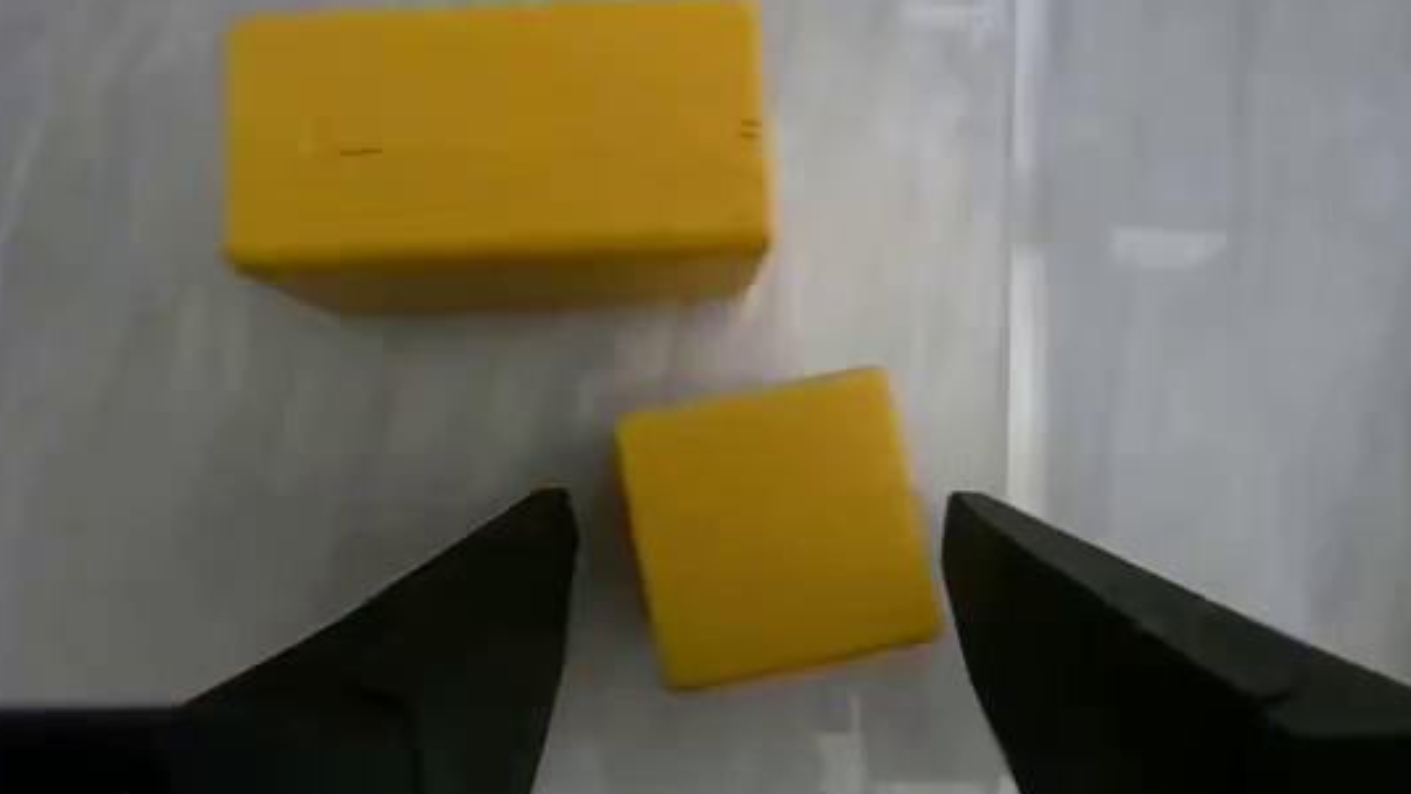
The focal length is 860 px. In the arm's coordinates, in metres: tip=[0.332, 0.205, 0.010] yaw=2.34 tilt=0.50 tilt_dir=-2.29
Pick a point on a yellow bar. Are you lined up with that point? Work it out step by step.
Yellow bar: pixel (494, 133)
Going straight down, the gripper lands at: (756, 524)
Error right in the picture: about -0.028 m
Error up in the picture: about 0.041 m
Picture right, in the arm's axes = (cos(yaw), sin(yaw)) = (cos(2.34), sin(2.34)) = (-0.696, 0.718)
Picture up, in the arm's axes = (-sin(yaw), cos(yaw)) = (-0.718, -0.696)
Move = error right * picture right + error up * picture up = -0.028 * (-0.696, 0.718) + 0.041 * (-0.718, -0.696) = (-0.010, -0.049) m
Target = tip + move = (0.332, 0.205) + (-0.010, -0.049) = (0.322, 0.156) m
Distance to move = sqrt((-0.010)^2 + (-0.049)^2) = 0.050 m
Lined up (within 0.02 m)? 0.050 >= 0.02, so no
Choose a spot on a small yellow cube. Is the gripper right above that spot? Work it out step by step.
Small yellow cube: pixel (774, 523)
Going straight down, the gripper lands at: (756, 524)
Error right in the picture: about -0.001 m
Error up in the picture: about 0.001 m
Picture right, in the arm's axes = (cos(yaw), sin(yaw)) = (cos(2.34), sin(2.34)) = (-0.696, 0.718)
Picture up, in the arm's axes = (-sin(yaw), cos(yaw)) = (-0.718, -0.696)
Move = error right * picture right + error up * picture up = -0.001 * (-0.696, 0.718) + 0.001 * (-0.718, -0.696) = (0.000, -0.001) m
Target = tip + move = (0.332, 0.205) + (0.000, -0.001) = (0.332, 0.204) m
Distance to move = sqrt(0.000^2 + (-0.001)^2) = 0.001 m
Lined up (within 0.02 m)? 0.001 < 0.02, so yes
